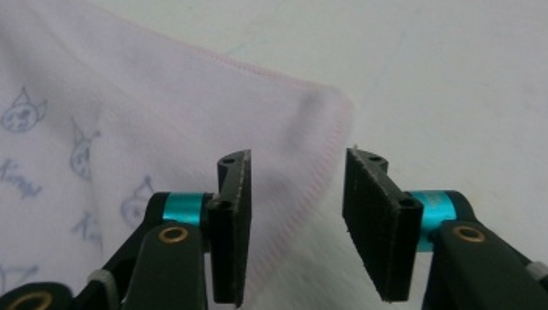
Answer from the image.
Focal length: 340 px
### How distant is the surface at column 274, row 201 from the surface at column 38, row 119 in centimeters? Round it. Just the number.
12

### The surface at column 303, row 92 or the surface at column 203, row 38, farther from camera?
surface at column 203, row 38

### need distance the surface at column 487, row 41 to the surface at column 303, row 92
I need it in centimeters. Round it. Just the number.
10

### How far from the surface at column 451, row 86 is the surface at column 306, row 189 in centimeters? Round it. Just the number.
9

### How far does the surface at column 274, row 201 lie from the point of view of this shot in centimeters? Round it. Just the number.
13

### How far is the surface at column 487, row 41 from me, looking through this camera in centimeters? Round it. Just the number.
17

